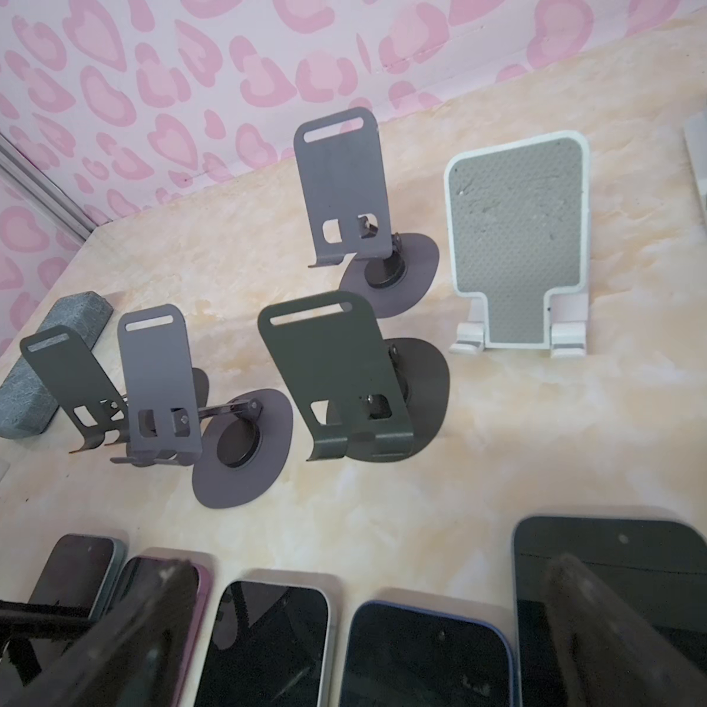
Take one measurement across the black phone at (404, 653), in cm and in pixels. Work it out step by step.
True span ≈ 7.1 cm
Edge pixels: (346, 653), (511, 653)
Apparent span = 511 − 346 = 165 px
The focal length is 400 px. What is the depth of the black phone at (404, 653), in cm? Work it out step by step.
Distance from the camera = focal length × true span / apparent span = 400 × 7.1 / 165 = 17.2 cm
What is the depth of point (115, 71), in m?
0.503
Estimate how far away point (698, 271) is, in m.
0.213
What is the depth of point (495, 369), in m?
0.232
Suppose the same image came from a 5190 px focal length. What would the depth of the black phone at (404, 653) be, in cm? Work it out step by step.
Distance from the camera = focal length × true span / apparent span = 5190 × 7.1 / 165 = 223.3 cm
